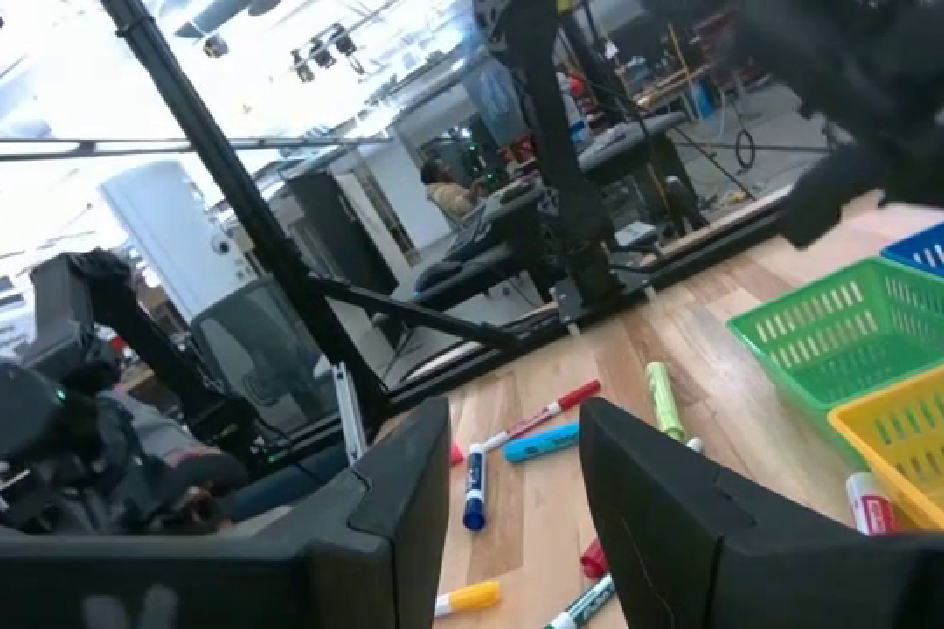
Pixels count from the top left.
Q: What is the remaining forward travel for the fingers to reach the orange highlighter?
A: 19.4 centimeters
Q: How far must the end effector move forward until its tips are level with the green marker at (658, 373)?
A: 35.9 centimeters
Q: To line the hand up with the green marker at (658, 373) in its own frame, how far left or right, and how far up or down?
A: right 16.3 centimeters; down 16.5 centimeters
